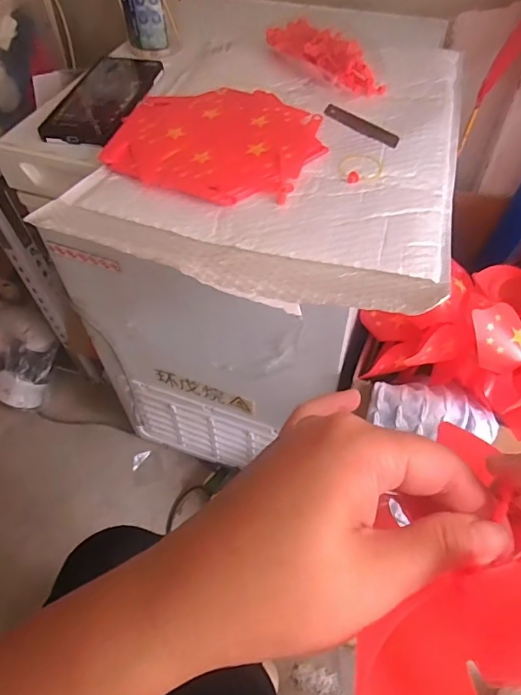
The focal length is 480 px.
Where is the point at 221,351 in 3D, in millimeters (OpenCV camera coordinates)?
(-51, 5, 621)

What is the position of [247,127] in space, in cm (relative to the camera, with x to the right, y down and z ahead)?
(-1.2, -21.0, 46.2)

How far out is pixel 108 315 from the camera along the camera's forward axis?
657mm

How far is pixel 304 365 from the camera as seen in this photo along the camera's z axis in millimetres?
581

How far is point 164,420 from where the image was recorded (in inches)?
33.06

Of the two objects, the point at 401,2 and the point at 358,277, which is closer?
the point at 358,277

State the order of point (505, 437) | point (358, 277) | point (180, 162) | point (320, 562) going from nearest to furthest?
point (320, 562), point (358, 277), point (180, 162), point (505, 437)

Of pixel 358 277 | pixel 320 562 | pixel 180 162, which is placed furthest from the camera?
pixel 180 162

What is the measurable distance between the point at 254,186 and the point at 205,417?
0.449m

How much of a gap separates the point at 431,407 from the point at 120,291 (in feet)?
1.273

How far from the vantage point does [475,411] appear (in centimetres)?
51.0

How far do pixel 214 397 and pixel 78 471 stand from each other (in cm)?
39.0

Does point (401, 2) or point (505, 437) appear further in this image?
point (401, 2)

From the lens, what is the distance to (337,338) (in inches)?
20.26

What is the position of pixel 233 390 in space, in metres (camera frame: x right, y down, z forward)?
(-0.038, 0.060, 0.685)

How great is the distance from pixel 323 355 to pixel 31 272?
1.769 feet

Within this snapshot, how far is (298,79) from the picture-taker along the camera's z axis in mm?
538

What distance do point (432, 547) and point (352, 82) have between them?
0.498 meters

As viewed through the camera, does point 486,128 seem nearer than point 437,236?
No

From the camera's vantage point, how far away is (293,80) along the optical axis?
0.539 meters

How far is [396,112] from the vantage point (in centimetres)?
48.1

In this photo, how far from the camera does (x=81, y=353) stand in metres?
0.957

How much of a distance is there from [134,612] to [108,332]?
1.892 feet
